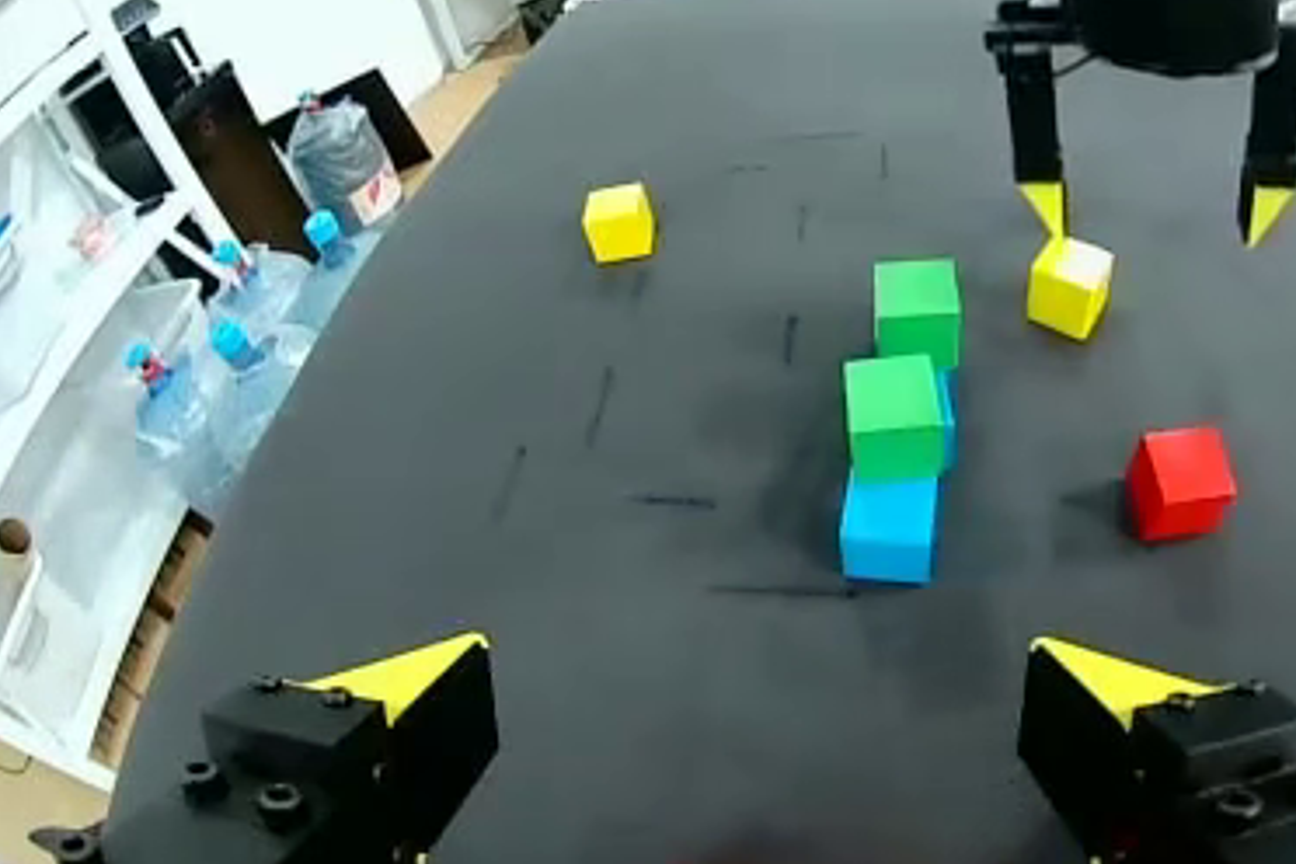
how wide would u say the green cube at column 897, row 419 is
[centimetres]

3.0 cm, roughly.

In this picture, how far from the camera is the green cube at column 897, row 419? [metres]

Approximately 0.224 m.

